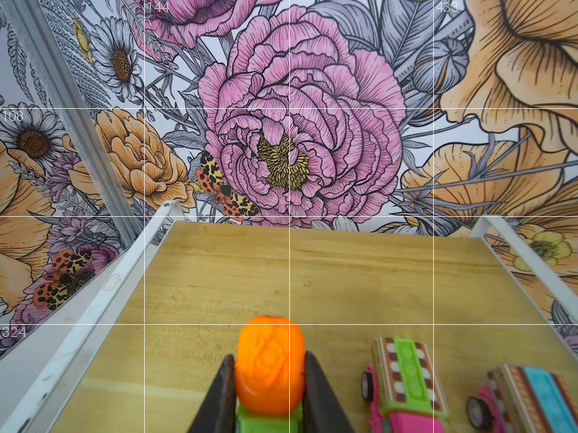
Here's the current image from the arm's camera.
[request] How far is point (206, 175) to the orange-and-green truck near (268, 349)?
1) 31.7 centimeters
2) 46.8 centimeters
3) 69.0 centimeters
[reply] 2
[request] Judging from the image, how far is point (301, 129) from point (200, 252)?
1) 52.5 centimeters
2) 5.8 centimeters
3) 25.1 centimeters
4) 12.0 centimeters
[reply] 3
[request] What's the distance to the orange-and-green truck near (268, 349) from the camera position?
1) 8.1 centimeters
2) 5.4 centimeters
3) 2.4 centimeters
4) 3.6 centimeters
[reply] 1
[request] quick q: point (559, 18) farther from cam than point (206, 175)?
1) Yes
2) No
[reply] 2
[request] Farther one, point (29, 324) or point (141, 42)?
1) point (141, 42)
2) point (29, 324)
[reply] 2
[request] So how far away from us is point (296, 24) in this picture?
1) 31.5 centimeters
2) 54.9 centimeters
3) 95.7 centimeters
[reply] 1
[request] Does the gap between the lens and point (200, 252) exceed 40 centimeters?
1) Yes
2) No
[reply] 2
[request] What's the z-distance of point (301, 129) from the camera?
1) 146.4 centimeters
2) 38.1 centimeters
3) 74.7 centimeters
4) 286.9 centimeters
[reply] 2
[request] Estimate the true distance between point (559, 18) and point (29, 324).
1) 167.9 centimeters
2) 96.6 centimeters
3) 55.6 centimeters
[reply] 2
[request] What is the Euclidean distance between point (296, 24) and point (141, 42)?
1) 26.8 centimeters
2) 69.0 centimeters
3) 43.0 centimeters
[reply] 1
